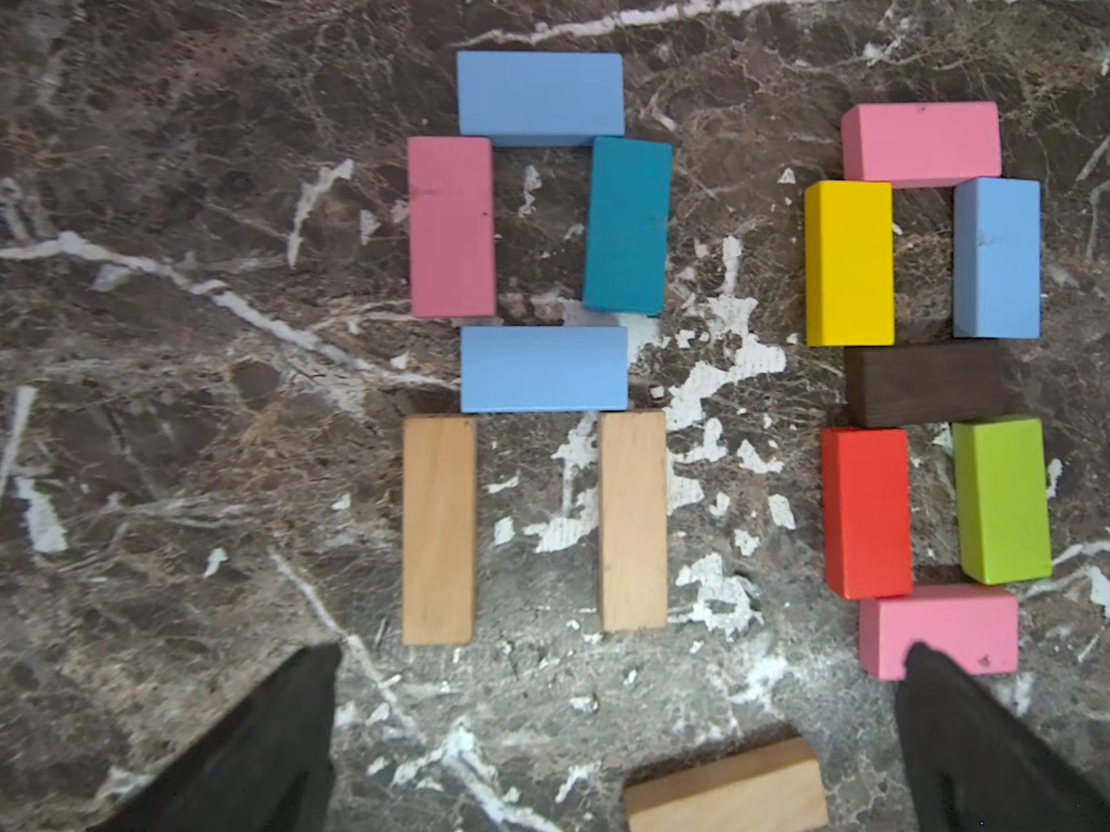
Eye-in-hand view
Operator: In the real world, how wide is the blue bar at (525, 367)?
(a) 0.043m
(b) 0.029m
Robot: b
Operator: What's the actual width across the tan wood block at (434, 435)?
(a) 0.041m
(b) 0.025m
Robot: b
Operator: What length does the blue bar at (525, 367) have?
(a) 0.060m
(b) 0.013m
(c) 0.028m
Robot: a
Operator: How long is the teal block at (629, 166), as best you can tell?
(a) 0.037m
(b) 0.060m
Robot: b
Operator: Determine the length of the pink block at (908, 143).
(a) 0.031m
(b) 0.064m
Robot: b
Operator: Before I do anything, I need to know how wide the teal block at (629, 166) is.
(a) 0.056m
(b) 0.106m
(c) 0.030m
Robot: c
